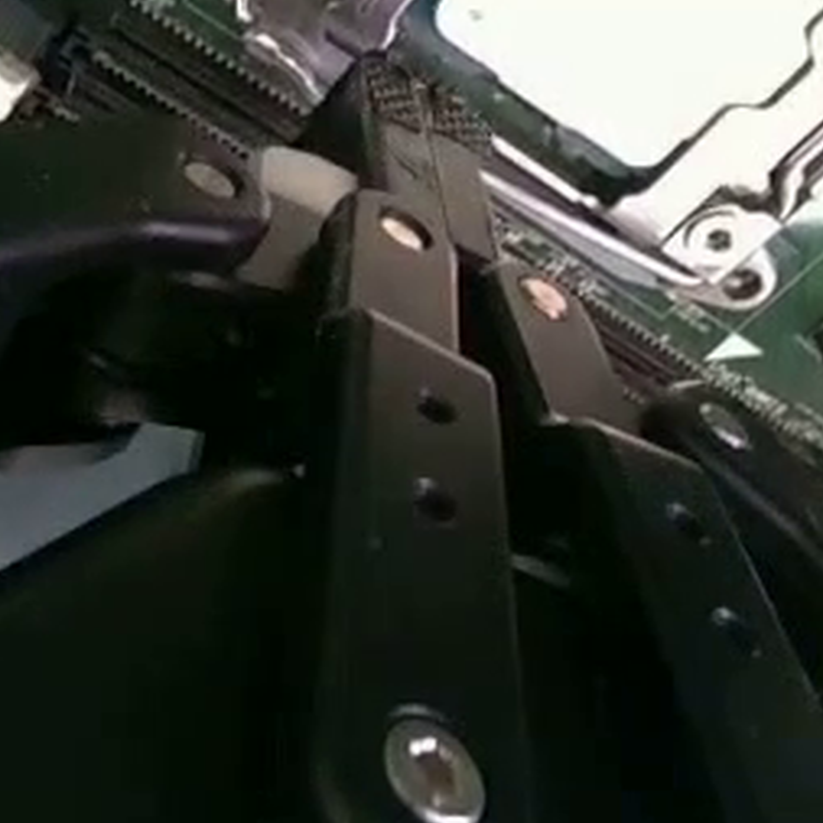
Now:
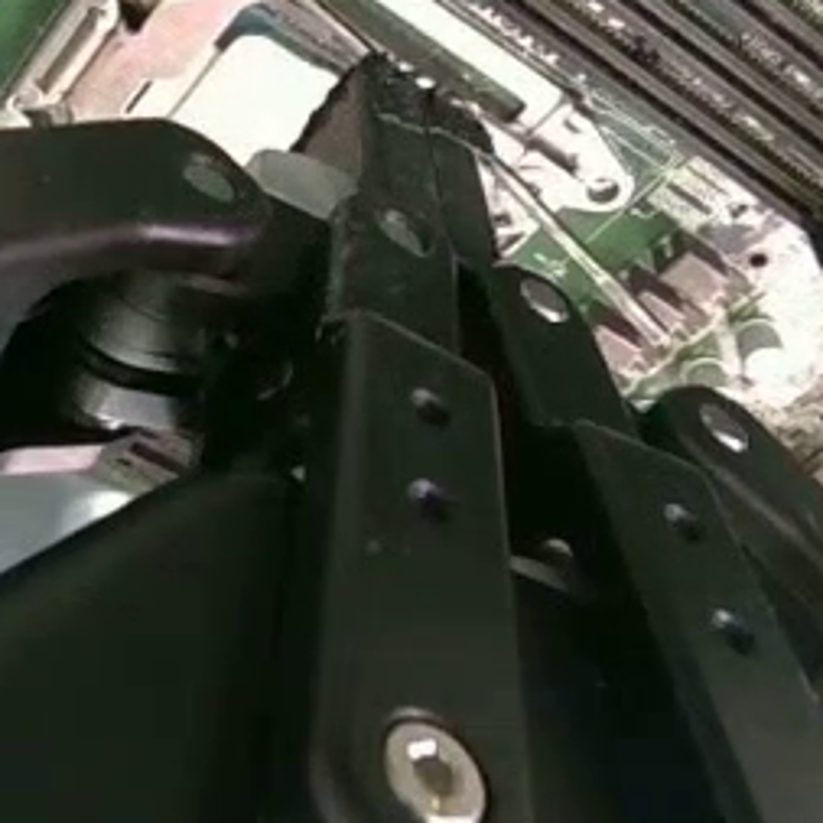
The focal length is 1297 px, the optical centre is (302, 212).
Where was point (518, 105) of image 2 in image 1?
out of view
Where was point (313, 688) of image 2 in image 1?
on the gripper
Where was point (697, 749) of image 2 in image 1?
on the gripper
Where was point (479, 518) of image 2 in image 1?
on the gripper
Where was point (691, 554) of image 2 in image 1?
on the gripper
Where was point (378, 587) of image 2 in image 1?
on the gripper
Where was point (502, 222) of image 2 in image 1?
out of view
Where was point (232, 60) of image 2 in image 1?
out of view
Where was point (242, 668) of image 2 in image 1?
on the gripper
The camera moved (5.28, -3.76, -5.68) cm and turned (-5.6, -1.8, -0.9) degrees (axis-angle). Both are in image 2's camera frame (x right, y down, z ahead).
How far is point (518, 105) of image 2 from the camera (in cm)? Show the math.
Same point in image 1: out of view, so can't triangulate
Depth by eye ≈ 20.5 cm
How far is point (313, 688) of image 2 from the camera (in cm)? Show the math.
Same point in image 1: it moves with the camera, so can't triangulate
Depth by eye ≈ 6.5 cm
